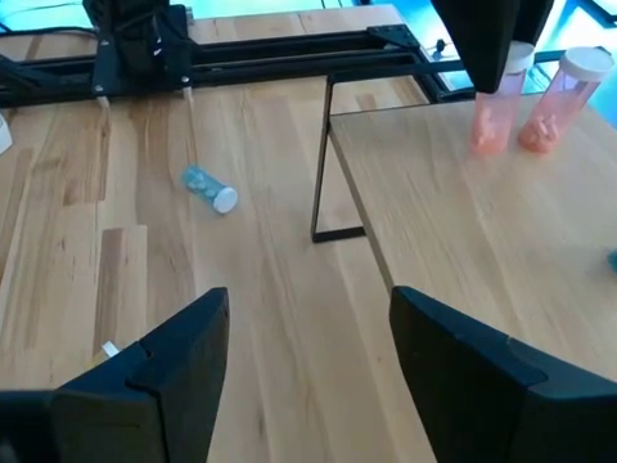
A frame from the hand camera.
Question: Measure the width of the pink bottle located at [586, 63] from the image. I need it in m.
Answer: 0.023

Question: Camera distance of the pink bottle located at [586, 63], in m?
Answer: 0.231

